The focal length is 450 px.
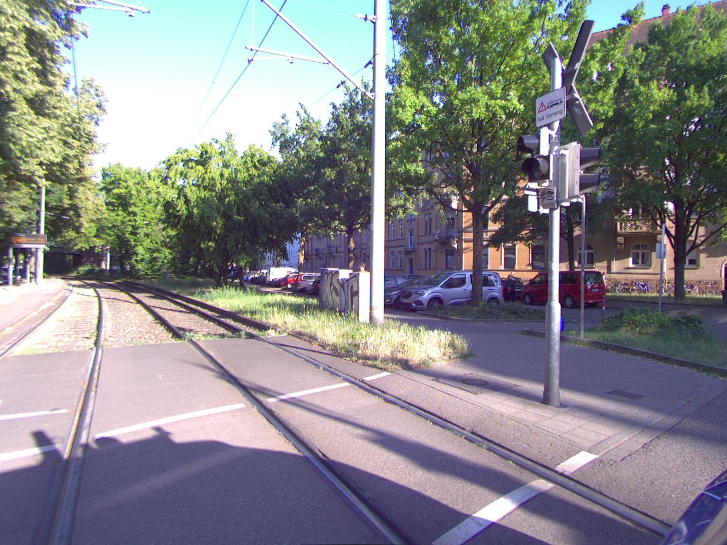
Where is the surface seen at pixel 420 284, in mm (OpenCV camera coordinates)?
(2244, 478, 17943)

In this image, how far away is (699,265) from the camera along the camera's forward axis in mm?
33959

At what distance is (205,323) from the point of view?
13.9 meters

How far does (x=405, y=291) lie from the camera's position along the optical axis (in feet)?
59.5

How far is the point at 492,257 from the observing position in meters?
42.6

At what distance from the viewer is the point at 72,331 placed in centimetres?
1181

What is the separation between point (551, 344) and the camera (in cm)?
935

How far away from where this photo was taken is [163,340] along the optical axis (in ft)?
32.6

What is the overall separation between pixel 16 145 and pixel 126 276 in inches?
1783

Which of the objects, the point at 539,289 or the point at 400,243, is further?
the point at 400,243

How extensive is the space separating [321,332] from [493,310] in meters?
7.60

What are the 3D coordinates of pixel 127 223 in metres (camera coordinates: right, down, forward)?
(-25.82, -5.19, 48.76)

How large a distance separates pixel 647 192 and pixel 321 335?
2054 cm

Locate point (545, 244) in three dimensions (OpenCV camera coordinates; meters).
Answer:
(16.03, -2.43, 40.12)

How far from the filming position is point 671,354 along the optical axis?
8217 millimetres

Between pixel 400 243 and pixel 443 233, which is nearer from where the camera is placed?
pixel 443 233

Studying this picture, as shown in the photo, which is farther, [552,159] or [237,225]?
[237,225]

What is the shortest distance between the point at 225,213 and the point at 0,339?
18.9 metres

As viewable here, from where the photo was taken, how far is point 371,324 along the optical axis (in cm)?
979

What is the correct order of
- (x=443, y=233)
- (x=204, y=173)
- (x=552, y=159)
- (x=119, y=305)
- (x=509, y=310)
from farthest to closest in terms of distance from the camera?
1. (x=443, y=233)
2. (x=204, y=173)
3. (x=119, y=305)
4. (x=509, y=310)
5. (x=552, y=159)

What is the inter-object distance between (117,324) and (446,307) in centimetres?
1067

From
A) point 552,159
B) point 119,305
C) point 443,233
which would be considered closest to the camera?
point 552,159

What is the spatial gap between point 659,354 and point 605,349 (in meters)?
0.89
